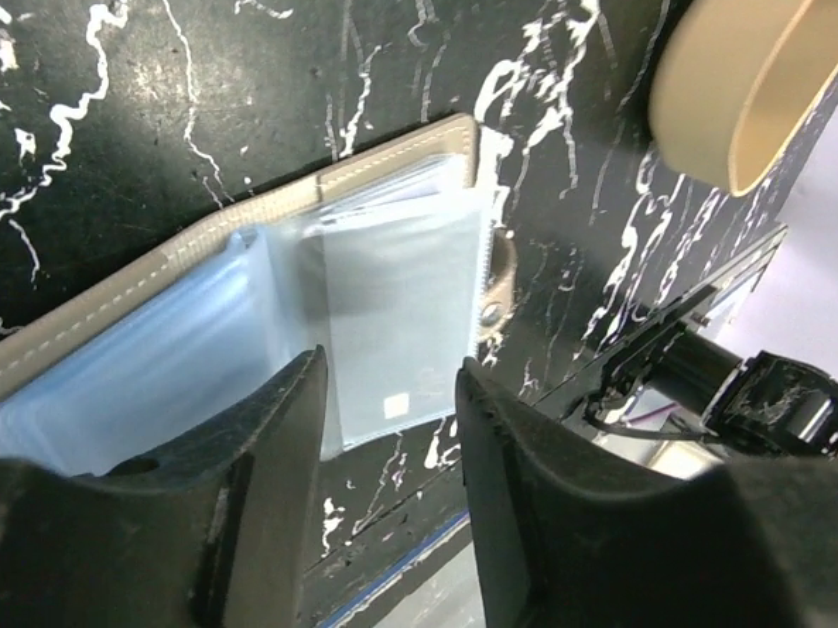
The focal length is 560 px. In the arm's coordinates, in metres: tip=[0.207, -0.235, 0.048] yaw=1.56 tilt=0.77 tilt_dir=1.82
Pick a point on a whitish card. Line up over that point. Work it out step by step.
Whitish card: at (406, 305)
Going straight down, the gripper lands at: (349, 331)
Error right in the picture ≈ 0.017 m
Error up in the picture ≈ 0.003 m
Picture right, in the arm's axes = (cos(yaw), sin(yaw)) = (cos(1.56), sin(1.56)) = (0.011, 1.000)
Picture up, in the arm's axes = (-sin(yaw), cos(yaw)) = (-1.000, 0.011)
Move = error right · picture right + error up · picture up = 0.017 · (0.011, 1.000) + 0.003 · (-1.000, 0.011) = (-0.003, 0.017) m
New position = tip + move = (0.207, -0.235) + (-0.003, 0.017) = (0.204, -0.218) m
Distance to move = √((-0.003)² + 0.017²) = 0.017 m
Already lined up (within 0.02 m)? 0.017 < 0.02, so yes
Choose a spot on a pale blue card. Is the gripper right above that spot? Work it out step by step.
Pale blue card: at (137, 360)
Going straight down, the gripper lands at: (349, 331)
Error right in the picture ≈ -0.054 m
Error up in the picture ≈ 0.028 m, after correcting for the viewing angle (in raw pixels, the point is below the landing spot)
Picture right, in the arm's axes = (cos(yaw), sin(yaw)) = (cos(1.56), sin(1.56)) = (0.011, 1.000)
Picture up, in the arm's axes = (-sin(yaw), cos(yaw)) = (-1.000, 0.011)
Move = error right · picture right + error up · picture up = -0.054 · (0.011, 1.000) + 0.028 · (-1.000, 0.011) = (-0.029, -0.054) m
New position = tip + move = (0.207, -0.235) + (-0.029, -0.054) = (0.178, -0.289) m
Distance to move = √((-0.029)² + (-0.054)²) = 0.061 m
Lined up (within 0.02 m)? 0.061 ≥ 0.02, so no
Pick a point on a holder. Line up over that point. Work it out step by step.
Holder: at (375, 177)
Going straight down, the gripper lands at: (349, 331)
Error right in the picture ≈ 0.020 m
Error up in the picture ≈ 0.038 m
Picture right, in the arm's axes = (cos(yaw), sin(yaw)) = (cos(1.56), sin(1.56)) = (0.011, 1.000)
Picture up, in the arm's axes = (-sin(yaw), cos(yaw)) = (-1.000, 0.011)
Move = error right · picture right + error up · picture up = 0.020 · (0.011, 1.000) + 0.038 · (-1.000, 0.011) = (-0.038, 0.020) m
New position = tip + move = (0.207, -0.235) + (-0.038, 0.020) = (0.169, -0.215) m
Distance to move = √((-0.038)² + 0.020²) = 0.043 m
Already lined up (within 0.02 m)? 0.043 ≥ 0.02, so no
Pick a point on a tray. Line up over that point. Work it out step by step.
Tray: at (745, 71)
Going straight down, the gripper lands at: (349, 331)
Error right in the picture ≈ 0.174 m
Error up in the picture ≈ 0.042 m
Picture right, in the arm's axes = (cos(yaw), sin(yaw)) = (cos(1.56), sin(1.56)) = (0.011, 1.000)
Picture up, in the arm's axes = (-sin(yaw), cos(yaw)) = (-1.000, 0.011)
Move = error right · picture right + error up · picture up = 0.174 · (0.011, 1.000) + 0.042 · (-1.000, 0.011) = (-0.040, 0.174) m
New position = tip + move = (0.207, -0.235) + (-0.040, 0.174) = (0.167, -0.061) m
Distance to move = √((-0.040)² + 0.174²) = 0.179 m
Already lined up (within 0.02 m)? 0.179 ≥ 0.02, so no
